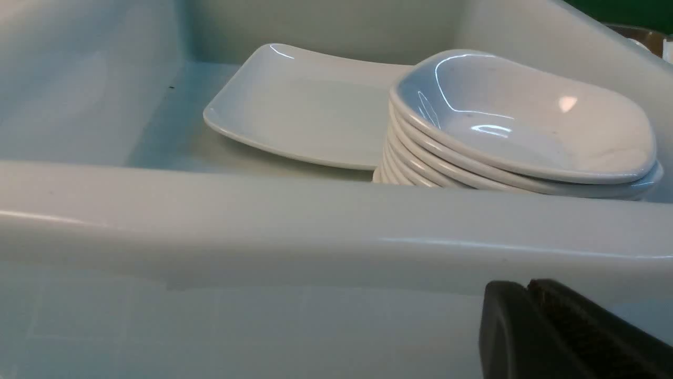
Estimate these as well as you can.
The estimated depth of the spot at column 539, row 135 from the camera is 10 in.
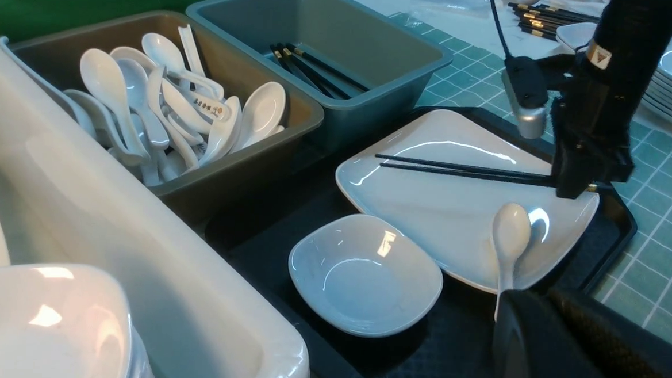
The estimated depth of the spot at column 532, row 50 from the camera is 36 in.
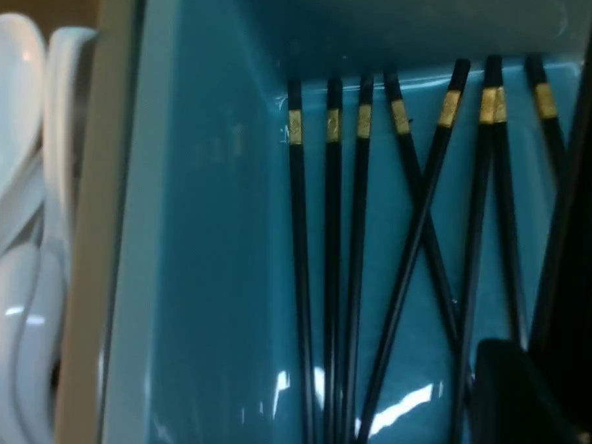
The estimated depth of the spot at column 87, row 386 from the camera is 7 in.
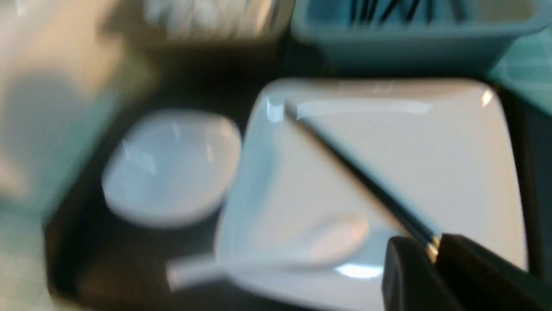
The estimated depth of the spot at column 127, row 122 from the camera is 12 in.
